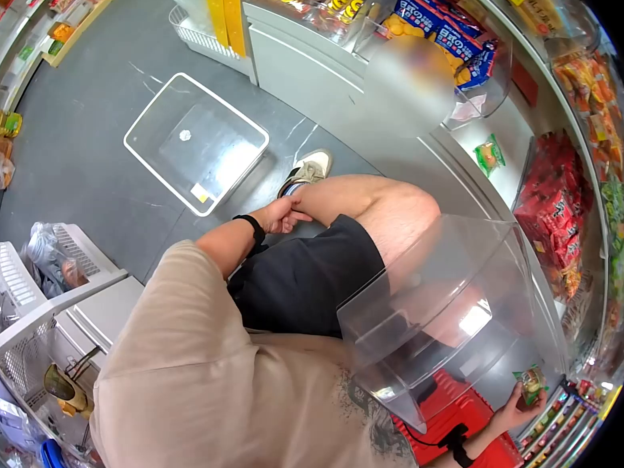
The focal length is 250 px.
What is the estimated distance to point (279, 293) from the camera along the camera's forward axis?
15.19 inches

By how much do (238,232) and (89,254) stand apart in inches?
28.49

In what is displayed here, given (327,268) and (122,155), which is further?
(122,155)

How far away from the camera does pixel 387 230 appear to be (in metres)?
0.37

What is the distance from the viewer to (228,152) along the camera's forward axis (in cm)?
75.2

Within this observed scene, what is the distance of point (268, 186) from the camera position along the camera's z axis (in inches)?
32.12

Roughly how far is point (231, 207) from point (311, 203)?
1.197 feet

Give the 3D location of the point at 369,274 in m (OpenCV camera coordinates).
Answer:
(0.087, 0.061, 0.361)

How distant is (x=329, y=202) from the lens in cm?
49.2

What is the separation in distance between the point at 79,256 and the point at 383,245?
99.2cm

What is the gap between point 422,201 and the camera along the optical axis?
0.38 m

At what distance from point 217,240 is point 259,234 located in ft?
0.43

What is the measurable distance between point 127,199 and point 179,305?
32.06 inches

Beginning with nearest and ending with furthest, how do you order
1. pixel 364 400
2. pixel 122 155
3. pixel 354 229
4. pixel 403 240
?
1. pixel 364 400
2. pixel 403 240
3. pixel 354 229
4. pixel 122 155

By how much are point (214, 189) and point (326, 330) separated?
1.991 feet

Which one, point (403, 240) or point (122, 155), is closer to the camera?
point (403, 240)

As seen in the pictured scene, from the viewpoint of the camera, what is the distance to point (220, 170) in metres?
0.75

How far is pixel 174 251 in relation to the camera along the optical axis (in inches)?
11.02

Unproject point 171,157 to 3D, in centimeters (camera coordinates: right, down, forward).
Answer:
(-47.9, -26.5, 72.0)

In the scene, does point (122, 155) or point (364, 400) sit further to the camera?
point (122, 155)

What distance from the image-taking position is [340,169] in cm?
83.1

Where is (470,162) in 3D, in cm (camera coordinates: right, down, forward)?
(34.3, -14.5, 42.9)

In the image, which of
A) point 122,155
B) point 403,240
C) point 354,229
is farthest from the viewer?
point 122,155
